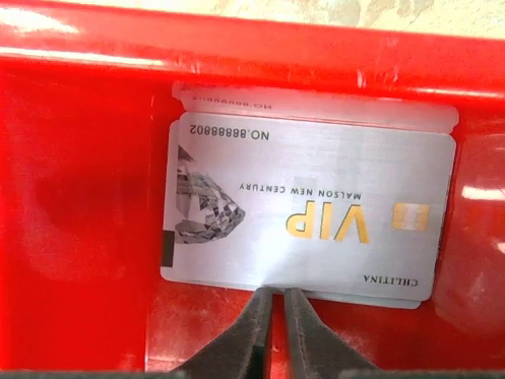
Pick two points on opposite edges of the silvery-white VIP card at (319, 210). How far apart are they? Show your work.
Actual size: about 8.9 cm
Edges: (166, 195), (442, 222)
Size in the image = sqrt((442 - 166)^2 + (222 - 195)^2) = 277 px
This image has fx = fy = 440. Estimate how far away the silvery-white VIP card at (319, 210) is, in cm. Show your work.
Depth = focal length * actual size / size in the image = 440 * 8.9 / 277 = 14.1 cm
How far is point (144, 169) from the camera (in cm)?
13.3
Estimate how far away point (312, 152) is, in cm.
13.8
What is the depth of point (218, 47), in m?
0.070
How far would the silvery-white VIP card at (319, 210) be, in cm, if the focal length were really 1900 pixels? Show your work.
Depth = focal length * actual size / size in the image = 1900 * 8.9 / 277 = 61.0 cm
